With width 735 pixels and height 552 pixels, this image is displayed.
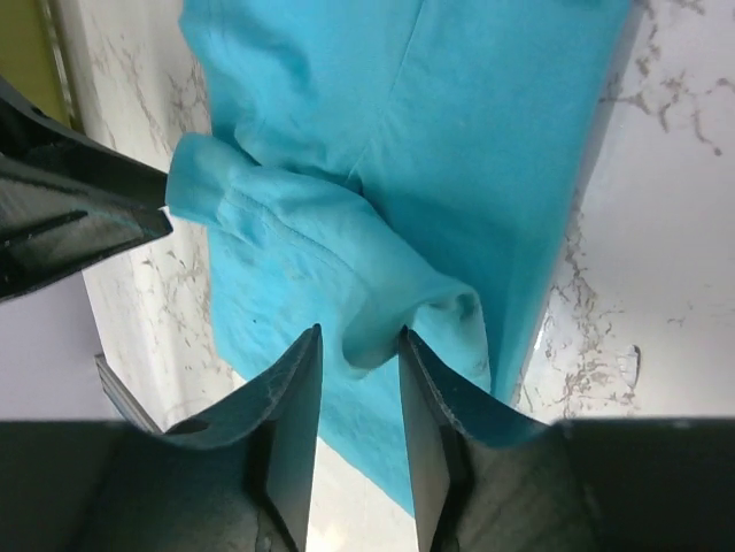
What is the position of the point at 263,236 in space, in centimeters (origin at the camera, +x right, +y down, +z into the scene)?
(-5.1, -2.0, 22.4)

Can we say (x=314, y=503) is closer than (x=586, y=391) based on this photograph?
No

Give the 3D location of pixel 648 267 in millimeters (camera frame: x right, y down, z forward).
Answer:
(84, -3, 131)

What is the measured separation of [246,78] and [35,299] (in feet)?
2.214

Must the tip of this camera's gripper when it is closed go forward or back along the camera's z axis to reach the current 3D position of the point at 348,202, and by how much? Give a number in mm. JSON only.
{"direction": "forward", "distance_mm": 31}

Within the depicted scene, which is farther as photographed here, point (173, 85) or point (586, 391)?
point (173, 85)

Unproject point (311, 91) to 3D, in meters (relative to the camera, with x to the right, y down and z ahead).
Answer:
(-0.023, -0.080, 0.194)

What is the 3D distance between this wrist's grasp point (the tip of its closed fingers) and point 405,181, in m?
0.065

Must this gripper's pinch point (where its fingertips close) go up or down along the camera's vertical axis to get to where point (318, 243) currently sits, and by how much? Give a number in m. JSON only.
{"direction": "up", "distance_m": 0.034}

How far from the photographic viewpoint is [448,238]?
0.169 metres

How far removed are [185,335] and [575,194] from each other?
15.06 inches

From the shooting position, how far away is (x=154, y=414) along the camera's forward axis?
2.001ft

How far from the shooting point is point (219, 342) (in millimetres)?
320

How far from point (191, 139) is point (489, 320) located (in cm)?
18.5

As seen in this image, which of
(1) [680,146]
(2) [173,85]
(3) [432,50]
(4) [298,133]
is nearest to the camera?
(1) [680,146]

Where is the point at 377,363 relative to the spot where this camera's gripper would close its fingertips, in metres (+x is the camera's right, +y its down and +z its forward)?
(0.006, 0.010, 0.011)

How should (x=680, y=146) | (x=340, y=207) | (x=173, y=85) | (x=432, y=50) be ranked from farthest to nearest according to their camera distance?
(x=173, y=85), (x=340, y=207), (x=432, y=50), (x=680, y=146)

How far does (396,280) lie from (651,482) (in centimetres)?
12.5

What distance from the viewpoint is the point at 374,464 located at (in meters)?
0.234

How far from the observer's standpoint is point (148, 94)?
0.331 meters

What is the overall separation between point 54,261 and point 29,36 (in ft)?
1.024

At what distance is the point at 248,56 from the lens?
0.201 m

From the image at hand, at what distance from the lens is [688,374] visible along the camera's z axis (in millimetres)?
132

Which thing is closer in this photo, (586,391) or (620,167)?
(620,167)

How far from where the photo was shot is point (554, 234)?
0.145 metres

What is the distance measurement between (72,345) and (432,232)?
798 millimetres

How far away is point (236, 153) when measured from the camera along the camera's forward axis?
232 mm
